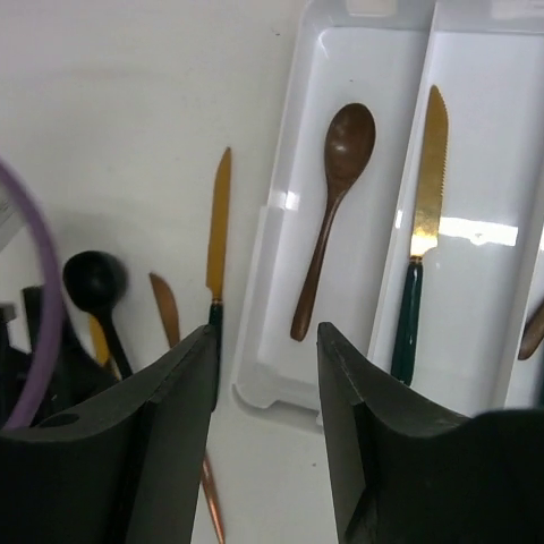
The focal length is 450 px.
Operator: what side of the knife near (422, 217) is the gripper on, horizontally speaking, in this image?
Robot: left
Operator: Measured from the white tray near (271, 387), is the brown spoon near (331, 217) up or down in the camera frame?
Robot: up
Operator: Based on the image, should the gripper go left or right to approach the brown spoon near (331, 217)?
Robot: right
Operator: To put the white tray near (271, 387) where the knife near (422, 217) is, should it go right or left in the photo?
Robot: right
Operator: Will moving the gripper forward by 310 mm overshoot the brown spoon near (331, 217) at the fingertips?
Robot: yep
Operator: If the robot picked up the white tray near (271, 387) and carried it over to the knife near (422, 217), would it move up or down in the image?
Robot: up
